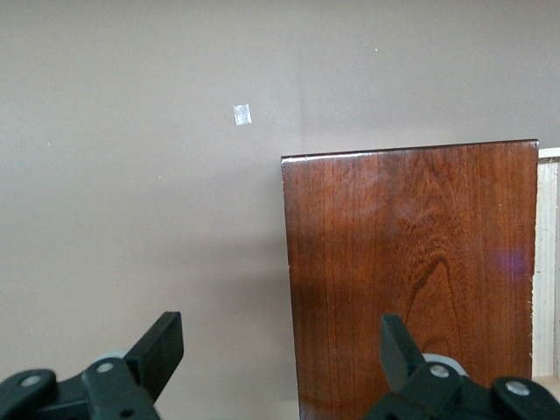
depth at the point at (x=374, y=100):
529 millimetres
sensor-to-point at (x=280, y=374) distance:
590 millimetres
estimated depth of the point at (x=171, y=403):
600 millimetres
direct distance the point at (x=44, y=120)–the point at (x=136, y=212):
204 millimetres
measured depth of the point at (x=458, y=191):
339 millimetres
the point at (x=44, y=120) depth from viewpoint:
538 millimetres
